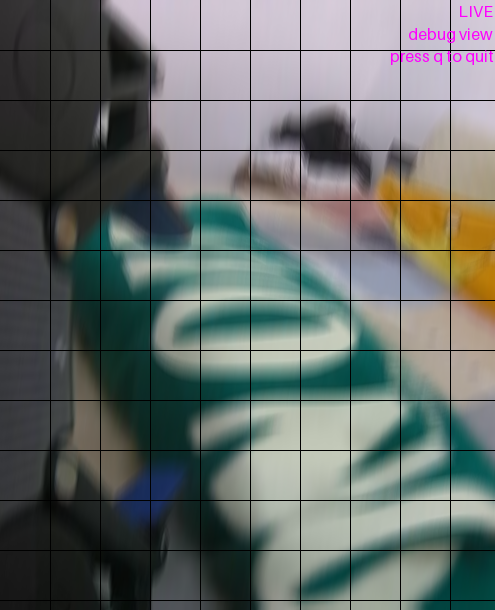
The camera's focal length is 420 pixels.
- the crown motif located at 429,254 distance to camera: 101.6 centimeters
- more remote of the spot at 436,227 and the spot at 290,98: the spot at 290,98
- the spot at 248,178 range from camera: 146.1 centimeters
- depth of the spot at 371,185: 157.8 centimeters
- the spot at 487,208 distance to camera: 109.5 centimeters
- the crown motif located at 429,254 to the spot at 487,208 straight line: 31.2 centimeters
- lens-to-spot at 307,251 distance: 78.2 centimeters
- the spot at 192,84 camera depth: 126.6 centimeters
